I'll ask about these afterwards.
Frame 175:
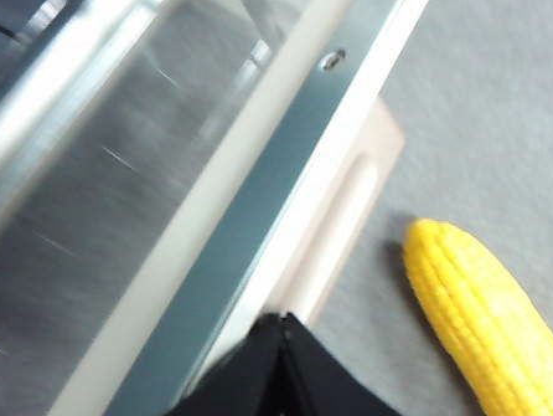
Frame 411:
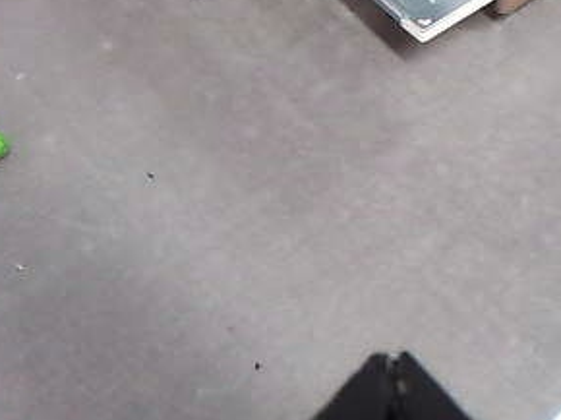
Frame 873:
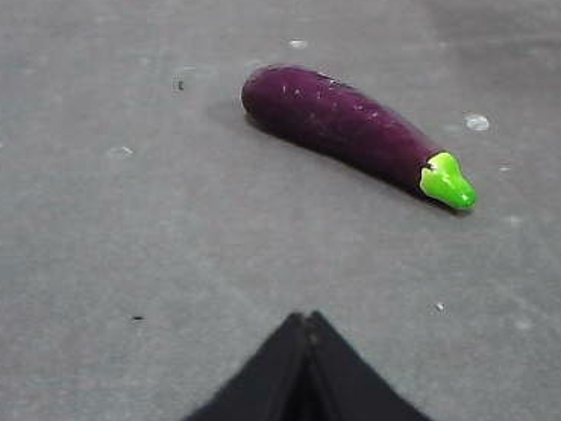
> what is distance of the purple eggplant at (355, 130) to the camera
Approximately 39.2 cm.
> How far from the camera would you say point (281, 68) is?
It's roughly 43.9 cm from the lens.
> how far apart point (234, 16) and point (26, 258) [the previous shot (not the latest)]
Looks like 20.5 cm.
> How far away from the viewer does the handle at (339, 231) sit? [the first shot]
Around 14.8 cm.
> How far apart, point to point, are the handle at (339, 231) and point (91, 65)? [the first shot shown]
Roughly 18.4 cm.
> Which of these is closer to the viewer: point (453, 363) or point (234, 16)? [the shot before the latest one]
Should be point (453, 363).
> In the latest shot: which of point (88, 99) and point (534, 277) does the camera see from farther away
It would be point (88, 99).
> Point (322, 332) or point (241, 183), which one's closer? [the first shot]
Point (241, 183) is nearer the lens.
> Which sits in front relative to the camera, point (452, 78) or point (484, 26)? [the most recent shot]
It's point (452, 78).
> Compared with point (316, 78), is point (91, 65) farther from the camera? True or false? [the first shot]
True
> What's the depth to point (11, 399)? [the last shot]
27.0 cm from the camera.
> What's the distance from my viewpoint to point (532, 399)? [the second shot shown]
I'd say 43.5 cm.
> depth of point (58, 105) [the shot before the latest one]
55.5 cm from the camera.
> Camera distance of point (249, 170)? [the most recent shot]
About 40.7 cm from the camera.
